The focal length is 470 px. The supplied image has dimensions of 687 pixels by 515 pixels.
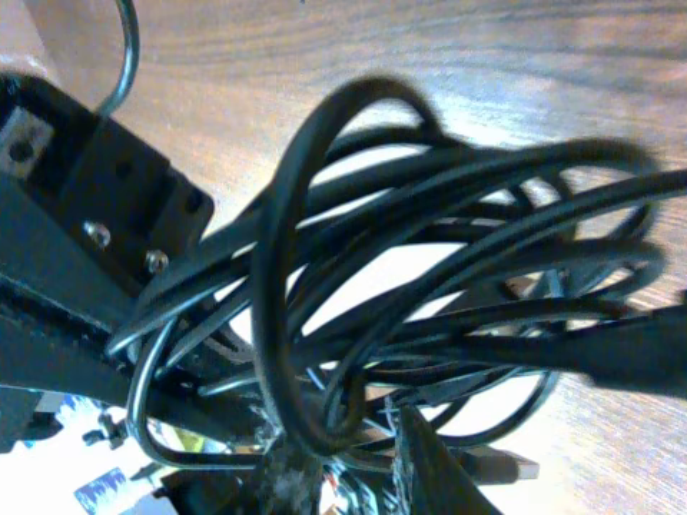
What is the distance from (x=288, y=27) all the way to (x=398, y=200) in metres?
0.209

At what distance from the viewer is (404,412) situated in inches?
3.45

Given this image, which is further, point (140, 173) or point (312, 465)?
point (140, 173)

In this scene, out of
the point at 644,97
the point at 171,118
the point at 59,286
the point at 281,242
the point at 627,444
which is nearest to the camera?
the point at 281,242

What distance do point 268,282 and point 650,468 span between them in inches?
8.25

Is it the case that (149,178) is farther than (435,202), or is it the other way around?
(149,178)

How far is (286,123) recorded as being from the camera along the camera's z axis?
0.960 feet

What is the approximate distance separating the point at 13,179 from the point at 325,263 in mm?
81

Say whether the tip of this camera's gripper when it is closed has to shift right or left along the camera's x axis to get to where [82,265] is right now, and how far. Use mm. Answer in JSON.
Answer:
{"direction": "left", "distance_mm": 61}

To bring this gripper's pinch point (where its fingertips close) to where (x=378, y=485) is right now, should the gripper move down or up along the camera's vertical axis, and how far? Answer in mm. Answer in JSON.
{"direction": "down", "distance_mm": 159}

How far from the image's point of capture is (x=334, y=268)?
0.266 ft

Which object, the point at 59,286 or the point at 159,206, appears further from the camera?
the point at 159,206

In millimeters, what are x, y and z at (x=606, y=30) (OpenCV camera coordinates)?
(79, -69, 135)

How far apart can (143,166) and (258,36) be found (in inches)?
6.26

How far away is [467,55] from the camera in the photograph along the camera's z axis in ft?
0.575

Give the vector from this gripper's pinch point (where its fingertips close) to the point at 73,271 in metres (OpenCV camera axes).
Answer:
(-0.062, -0.032, 0.008)

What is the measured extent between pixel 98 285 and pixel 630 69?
0.514 ft

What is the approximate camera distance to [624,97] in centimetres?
14.0

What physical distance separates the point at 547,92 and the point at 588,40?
21 millimetres

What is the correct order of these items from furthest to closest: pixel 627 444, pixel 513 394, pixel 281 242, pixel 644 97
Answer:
pixel 513 394 > pixel 627 444 > pixel 644 97 > pixel 281 242

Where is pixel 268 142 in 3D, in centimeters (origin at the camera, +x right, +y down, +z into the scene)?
(-5.1, -7.9, 32.0)

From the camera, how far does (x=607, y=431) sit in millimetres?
203

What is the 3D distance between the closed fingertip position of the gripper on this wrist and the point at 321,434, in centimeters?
1.8

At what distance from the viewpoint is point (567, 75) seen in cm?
15.0

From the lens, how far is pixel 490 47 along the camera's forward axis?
0.167 metres

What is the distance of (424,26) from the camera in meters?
0.184

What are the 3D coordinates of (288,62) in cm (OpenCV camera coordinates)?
(-3.1, -11.0, 26.2)
